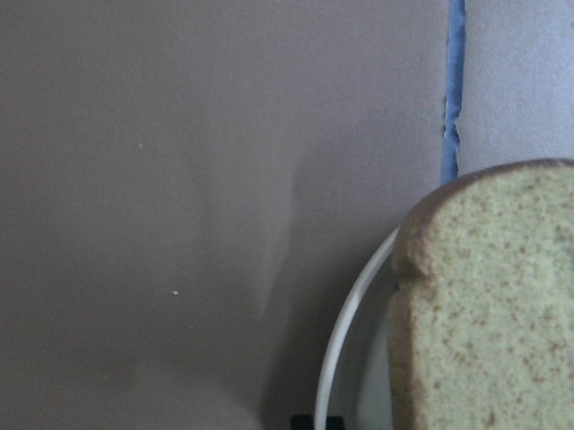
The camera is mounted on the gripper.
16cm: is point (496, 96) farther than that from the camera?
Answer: yes
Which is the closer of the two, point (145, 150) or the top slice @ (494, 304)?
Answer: the top slice @ (494, 304)
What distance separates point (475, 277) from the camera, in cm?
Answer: 9.9cm
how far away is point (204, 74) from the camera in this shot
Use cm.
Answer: 15.5cm
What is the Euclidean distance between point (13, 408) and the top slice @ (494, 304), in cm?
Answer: 15.0cm
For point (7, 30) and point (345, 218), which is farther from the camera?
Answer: point (345, 218)
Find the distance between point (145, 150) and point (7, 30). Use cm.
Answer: 5.6cm
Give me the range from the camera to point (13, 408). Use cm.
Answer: 13.5cm
